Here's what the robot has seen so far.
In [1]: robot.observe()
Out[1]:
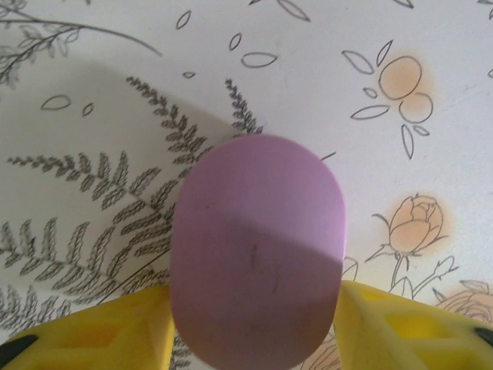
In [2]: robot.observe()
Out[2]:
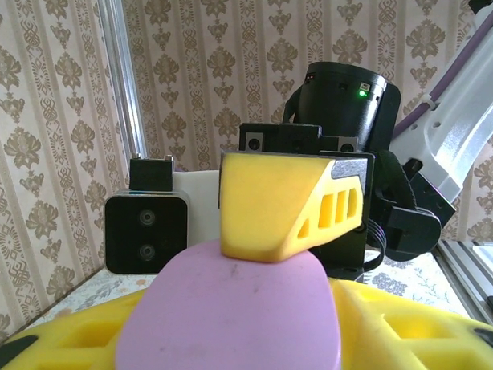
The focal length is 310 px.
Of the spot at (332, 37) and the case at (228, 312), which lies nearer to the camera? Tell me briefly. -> The case at (228, 312) sits closer.
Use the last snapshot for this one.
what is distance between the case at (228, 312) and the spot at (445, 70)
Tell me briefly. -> Estimated: 30.0 centimetres.
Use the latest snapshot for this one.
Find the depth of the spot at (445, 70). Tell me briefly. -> The depth is 26.8 centimetres.
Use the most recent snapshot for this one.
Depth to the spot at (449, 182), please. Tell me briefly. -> Its depth is about 24.2 centimetres.
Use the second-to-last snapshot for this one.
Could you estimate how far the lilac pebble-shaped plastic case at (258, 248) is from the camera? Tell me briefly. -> The camera is 6.9 centimetres from the lilac pebble-shaped plastic case at (258, 248).
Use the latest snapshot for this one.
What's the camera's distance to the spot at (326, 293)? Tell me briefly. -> Roughly 6.6 centimetres from the viewpoint.
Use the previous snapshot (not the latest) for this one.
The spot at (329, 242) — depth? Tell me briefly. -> 7.0 centimetres.
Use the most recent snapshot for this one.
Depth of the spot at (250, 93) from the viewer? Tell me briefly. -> Depth: 71.9 centimetres.
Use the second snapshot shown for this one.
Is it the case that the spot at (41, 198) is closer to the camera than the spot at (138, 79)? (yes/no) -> yes
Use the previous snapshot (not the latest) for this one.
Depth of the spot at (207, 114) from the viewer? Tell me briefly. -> 9.1 centimetres, roughly.
